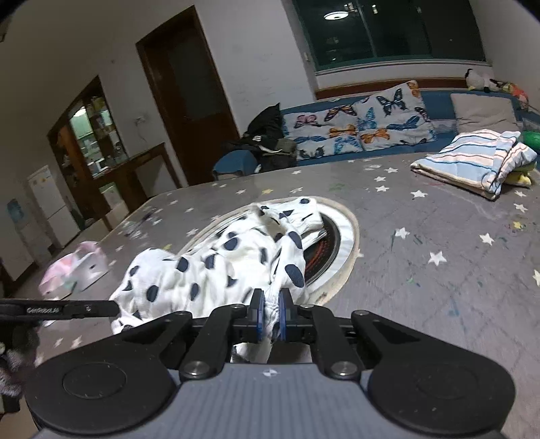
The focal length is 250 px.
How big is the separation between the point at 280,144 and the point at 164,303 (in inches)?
67.23

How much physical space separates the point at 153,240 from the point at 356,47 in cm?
277.2

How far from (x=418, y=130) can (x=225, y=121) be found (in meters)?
1.822

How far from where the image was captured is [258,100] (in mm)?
2157

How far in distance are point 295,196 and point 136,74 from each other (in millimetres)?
2939

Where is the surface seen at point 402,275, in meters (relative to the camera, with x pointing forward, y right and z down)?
(0.242, 0.144, 0.059)

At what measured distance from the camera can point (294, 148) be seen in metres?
1.781

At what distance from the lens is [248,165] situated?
1.650m

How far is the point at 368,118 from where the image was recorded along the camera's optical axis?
1.686 metres

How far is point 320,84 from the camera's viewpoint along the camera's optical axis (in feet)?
7.681

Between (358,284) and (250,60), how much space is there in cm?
229.7

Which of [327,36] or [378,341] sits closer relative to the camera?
[378,341]

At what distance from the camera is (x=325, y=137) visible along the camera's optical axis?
1801 mm

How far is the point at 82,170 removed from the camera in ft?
11.136

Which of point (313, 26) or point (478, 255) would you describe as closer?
point (478, 255)

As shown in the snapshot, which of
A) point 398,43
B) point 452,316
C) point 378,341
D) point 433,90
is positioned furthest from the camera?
point 398,43

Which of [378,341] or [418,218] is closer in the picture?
[378,341]

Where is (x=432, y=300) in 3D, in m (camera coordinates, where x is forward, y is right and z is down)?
(0.199, 0.160, 0.077)

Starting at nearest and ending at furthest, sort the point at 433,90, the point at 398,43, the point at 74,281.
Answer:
the point at 74,281 → the point at 433,90 → the point at 398,43

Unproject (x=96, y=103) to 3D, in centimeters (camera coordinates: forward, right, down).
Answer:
(269.6, -248.4, -170.9)

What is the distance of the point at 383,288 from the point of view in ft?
0.777

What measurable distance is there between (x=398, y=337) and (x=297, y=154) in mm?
1827

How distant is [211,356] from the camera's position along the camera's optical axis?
59mm
